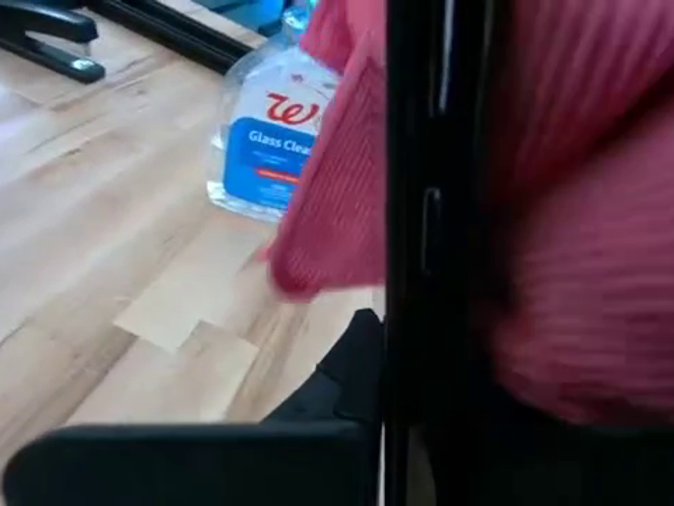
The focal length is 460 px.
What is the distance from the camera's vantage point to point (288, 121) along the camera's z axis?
0.353 metres

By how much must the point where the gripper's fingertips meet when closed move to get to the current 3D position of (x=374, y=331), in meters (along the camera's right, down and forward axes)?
(-0.008, -0.004, -0.017)

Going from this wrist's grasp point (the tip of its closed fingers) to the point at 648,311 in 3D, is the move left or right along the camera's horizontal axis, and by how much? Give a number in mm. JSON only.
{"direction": "right", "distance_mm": 21}

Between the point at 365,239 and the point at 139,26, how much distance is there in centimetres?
64.0

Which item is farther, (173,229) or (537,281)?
(173,229)

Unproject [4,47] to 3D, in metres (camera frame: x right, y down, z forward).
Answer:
(-0.331, -0.205, 0.468)

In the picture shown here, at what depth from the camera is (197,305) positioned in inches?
12.68

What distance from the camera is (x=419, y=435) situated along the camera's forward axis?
0.076 meters

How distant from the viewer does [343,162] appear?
80 millimetres

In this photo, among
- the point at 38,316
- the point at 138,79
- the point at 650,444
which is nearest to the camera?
the point at 650,444

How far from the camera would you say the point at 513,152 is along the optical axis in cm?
6.4

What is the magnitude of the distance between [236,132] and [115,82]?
0.755 feet

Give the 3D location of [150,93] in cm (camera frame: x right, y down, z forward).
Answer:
(-20.2, -17.3, 50.4)

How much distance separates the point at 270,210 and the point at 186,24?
374 millimetres

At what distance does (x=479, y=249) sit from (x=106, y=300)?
0.292 meters

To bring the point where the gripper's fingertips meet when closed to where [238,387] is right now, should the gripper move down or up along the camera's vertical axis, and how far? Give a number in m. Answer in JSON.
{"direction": "down", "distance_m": 0.064}

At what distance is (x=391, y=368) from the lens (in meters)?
0.076

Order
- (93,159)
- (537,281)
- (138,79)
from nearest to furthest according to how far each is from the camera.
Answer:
(537,281) → (93,159) → (138,79)

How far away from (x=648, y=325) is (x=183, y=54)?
64.6 cm

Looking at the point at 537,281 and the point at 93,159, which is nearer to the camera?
the point at 537,281

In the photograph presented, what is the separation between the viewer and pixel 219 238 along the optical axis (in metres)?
0.377

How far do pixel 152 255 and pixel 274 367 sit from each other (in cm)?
12.6

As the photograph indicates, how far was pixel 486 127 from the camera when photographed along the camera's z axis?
0.063m

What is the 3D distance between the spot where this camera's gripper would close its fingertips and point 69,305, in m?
0.258

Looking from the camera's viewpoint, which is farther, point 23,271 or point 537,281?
point 23,271

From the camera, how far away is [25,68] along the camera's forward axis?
461 mm

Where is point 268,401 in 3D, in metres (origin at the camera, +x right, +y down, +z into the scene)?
(-0.042, 0.093, 0.286)
